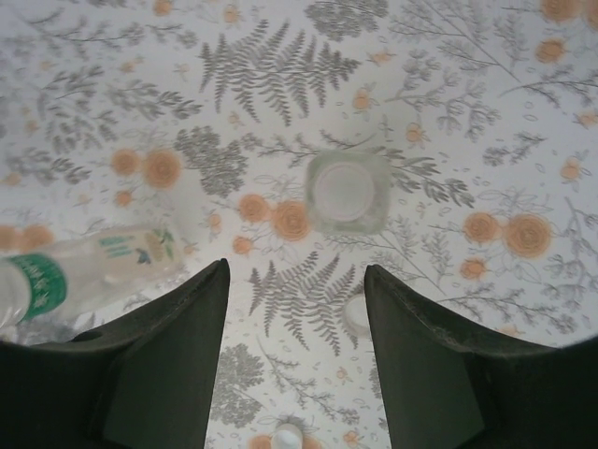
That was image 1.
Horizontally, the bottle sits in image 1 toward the left.
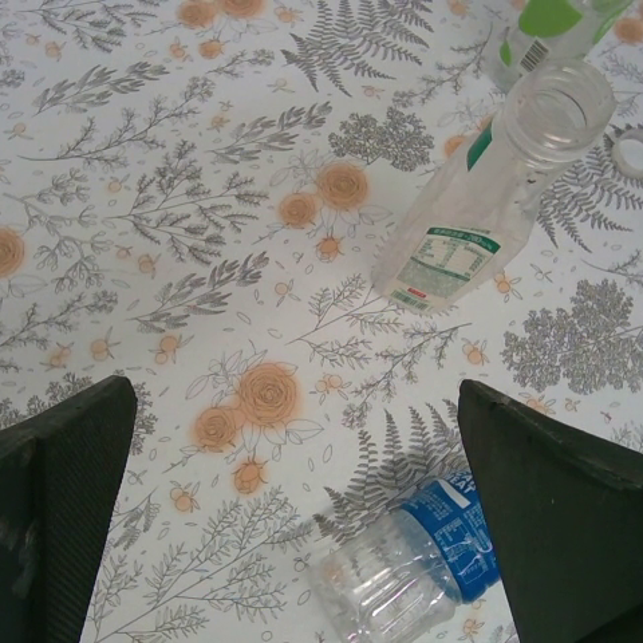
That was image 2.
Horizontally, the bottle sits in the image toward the right.
